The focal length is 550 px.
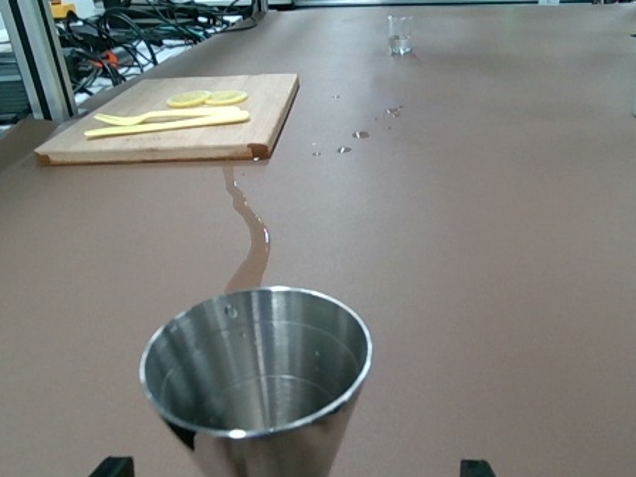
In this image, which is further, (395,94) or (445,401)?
(395,94)

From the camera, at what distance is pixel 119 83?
918 millimetres

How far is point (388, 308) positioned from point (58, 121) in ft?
1.772

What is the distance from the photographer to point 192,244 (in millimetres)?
403

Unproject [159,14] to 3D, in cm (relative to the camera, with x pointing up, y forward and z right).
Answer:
(56.5, 142.3, -40.0)

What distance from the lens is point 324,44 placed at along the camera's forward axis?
1.168 meters

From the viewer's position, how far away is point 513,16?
57.30 inches

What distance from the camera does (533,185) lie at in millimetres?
470

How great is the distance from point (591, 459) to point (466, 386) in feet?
0.203

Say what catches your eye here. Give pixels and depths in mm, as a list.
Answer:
- jigger [257, 396]: 140 mm

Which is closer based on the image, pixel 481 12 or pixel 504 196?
pixel 504 196

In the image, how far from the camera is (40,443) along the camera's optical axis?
0.799 ft

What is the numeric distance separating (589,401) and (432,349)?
78 millimetres

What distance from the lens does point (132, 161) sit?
56.0 centimetres

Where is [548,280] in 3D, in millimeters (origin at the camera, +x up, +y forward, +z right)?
(-26, 338, 144)

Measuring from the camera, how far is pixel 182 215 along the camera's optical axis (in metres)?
0.449

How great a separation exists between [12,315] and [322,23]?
52.19 inches

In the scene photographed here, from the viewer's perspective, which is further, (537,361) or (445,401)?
(537,361)
